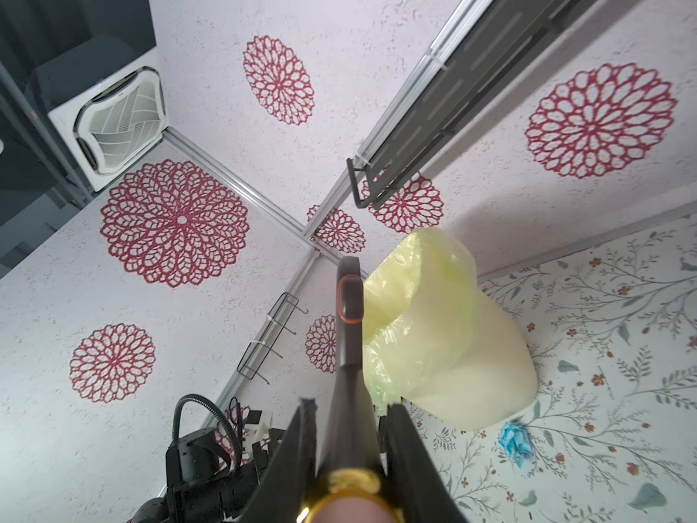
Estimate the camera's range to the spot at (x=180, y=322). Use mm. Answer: 803
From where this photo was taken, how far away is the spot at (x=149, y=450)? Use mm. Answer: 707
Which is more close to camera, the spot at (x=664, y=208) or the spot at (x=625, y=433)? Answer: spot at (x=625, y=433)
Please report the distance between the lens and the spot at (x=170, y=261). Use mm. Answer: 835
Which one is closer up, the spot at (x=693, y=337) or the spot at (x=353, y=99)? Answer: spot at (x=693, y=337)
